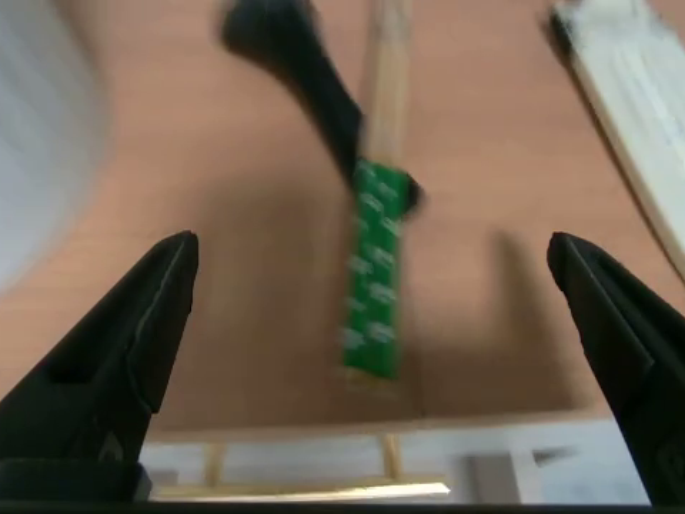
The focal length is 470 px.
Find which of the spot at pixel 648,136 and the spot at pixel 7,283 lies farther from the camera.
The spot at pixel 648,136.
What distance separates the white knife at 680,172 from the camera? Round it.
7 inches.
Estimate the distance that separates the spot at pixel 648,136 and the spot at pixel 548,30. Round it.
3 inches.
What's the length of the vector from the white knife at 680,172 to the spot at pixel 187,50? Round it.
9 inches.
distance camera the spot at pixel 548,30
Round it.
10 inches.
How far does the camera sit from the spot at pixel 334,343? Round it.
6 inches.
